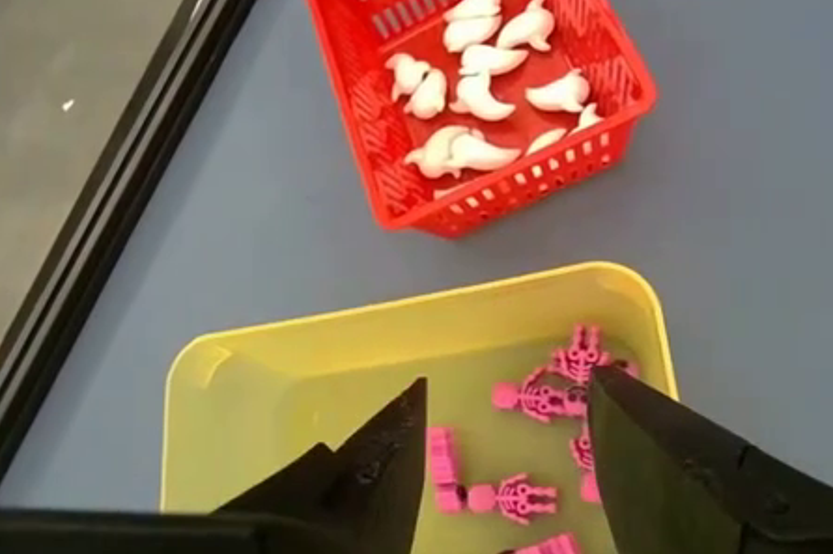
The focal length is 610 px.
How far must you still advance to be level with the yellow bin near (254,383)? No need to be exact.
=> 14 cm
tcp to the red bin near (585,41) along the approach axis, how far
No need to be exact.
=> 18 cm
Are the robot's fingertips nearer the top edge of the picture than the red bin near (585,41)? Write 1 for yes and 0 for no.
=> 0
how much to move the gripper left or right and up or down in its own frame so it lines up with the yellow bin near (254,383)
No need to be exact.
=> left: 9 cm, down: 7 cm
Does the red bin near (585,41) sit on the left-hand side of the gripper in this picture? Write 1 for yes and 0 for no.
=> 0
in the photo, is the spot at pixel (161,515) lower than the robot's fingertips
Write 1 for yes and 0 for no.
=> 1
